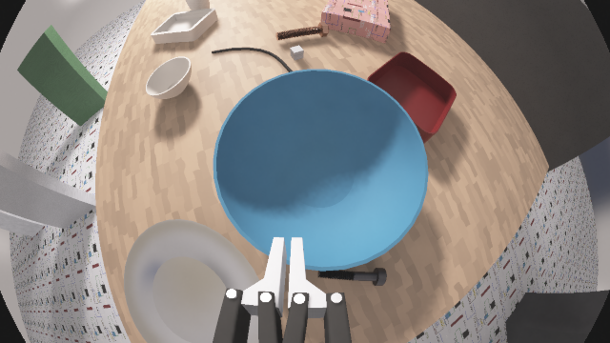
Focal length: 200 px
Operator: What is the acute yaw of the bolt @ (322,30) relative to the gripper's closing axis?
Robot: ~19 degrees
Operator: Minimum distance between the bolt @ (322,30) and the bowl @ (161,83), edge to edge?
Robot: ~5.8 inches
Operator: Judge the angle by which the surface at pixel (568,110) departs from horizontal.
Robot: ~90 degrees
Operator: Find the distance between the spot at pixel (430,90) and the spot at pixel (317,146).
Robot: ~8.9 inches
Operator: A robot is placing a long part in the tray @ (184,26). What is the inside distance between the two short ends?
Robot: ~5.1 inches
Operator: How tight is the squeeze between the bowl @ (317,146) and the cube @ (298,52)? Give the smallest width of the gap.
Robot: ~4.1 inches
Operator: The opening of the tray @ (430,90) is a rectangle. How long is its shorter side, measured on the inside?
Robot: ~4.3 inches
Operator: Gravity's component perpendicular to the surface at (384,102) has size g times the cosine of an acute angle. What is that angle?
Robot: ~77 degrees
